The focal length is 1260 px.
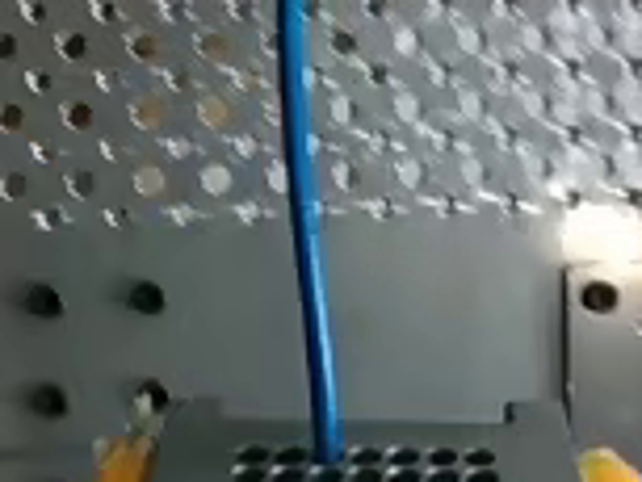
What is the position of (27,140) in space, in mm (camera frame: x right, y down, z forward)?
(-86, -29, 376)

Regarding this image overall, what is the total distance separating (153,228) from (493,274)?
10.6cm

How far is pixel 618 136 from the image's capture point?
39.4 cm

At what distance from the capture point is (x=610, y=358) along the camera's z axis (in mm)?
393

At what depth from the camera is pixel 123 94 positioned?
1.241ft

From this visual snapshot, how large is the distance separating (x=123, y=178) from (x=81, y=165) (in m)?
0.01

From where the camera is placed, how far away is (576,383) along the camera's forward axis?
1.288 ft

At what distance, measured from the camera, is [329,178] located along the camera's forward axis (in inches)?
15.17

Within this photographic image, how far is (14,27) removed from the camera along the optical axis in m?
0.37

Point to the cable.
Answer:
(304, 98)

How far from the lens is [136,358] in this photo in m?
0.38

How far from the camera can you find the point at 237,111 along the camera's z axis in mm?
382

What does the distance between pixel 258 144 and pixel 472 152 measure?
0.07m

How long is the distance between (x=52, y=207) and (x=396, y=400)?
120 mm

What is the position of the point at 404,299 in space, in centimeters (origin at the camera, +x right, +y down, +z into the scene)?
(2.6, 1.8, 39.0)
